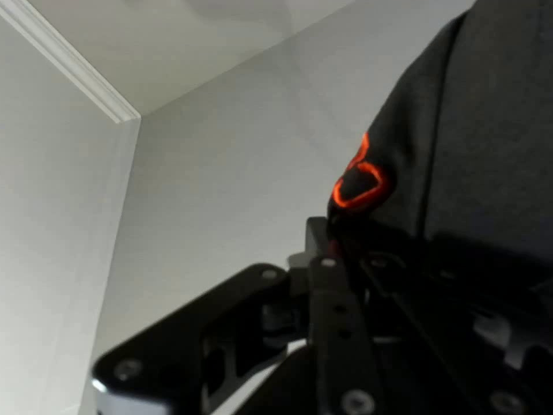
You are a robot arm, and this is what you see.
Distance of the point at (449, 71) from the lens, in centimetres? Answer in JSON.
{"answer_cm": 13.9}
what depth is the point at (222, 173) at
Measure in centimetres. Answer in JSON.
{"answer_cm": 106.8}
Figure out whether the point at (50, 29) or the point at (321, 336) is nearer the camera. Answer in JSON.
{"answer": "point at (321, 336)"}
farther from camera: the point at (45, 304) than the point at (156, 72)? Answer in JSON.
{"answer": false}
